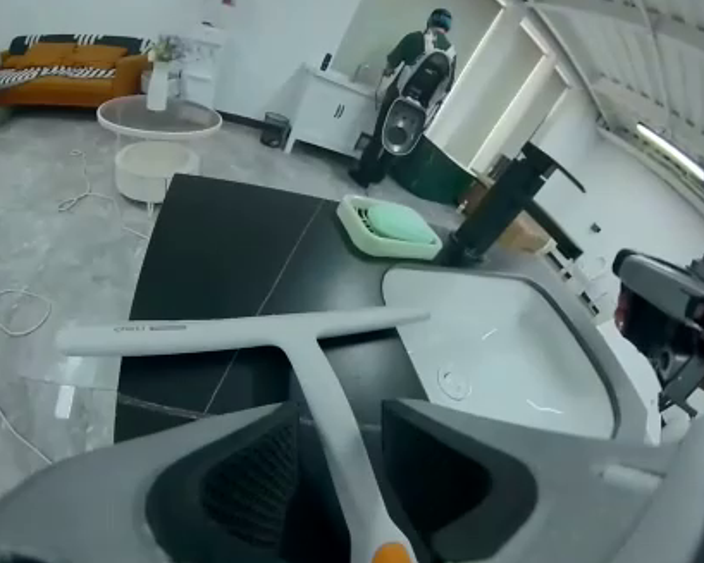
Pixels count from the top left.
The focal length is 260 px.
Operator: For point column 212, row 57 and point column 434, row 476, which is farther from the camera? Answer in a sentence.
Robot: Of the pair point column 212, row 57 and point column 434, row 476, the one farther out is point column 212, row 57.
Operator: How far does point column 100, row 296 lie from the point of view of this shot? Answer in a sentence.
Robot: The range from the camera to point column 100, row 296 is 0.75 meters.
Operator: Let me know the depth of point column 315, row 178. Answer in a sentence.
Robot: Along the camera's viewing axis, point column 315, row 178 is 2.14 meters out.
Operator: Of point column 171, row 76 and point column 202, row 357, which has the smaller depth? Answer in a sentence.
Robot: Of point column 171, row 76 and point column 202, row 357, the lower depth value goes to point column 202, row 357.
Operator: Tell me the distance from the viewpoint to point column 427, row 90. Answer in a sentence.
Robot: The range from the camera to point column 427, row 90 is 1.79 meters.
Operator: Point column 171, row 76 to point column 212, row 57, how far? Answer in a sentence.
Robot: The distance from point column 171, row 76 to point column 212, row 57 is 0.37 meters.
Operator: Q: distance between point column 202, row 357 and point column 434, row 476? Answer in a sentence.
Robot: The distance of point column 202, row 357 from point column 434, row 476 is about 0.13 meters.
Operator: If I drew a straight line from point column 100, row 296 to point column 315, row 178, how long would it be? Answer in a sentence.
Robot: The direct distance between point column 100, row 296 and point column 315, row 178 works out to 1.81 meters.
